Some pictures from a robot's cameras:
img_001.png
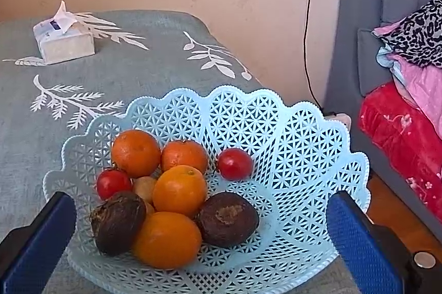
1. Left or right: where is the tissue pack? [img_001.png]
left
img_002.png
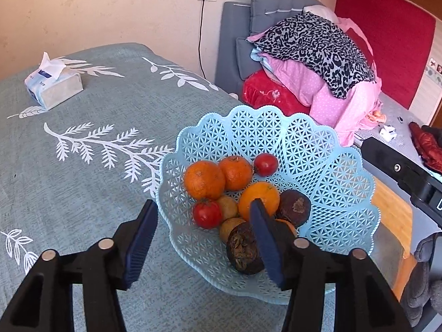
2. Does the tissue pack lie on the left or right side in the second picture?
left
